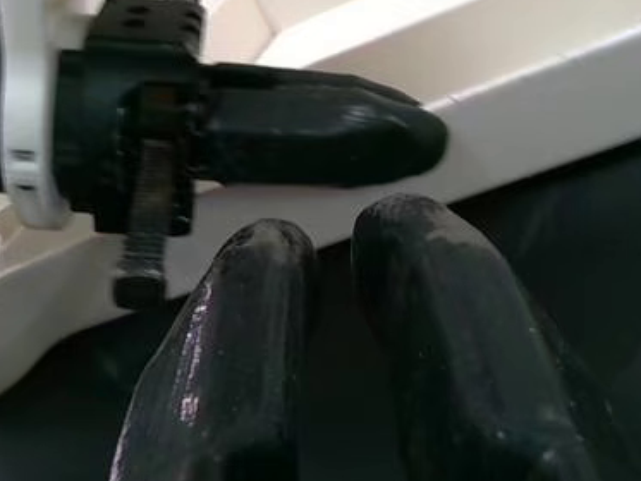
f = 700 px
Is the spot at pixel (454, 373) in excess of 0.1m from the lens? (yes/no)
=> no
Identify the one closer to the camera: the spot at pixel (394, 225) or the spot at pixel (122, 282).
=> the spot at pixel (394, 225)
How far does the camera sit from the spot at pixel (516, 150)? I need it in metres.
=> approx. 0.191m
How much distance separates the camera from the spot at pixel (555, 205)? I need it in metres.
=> approx. 0.193m
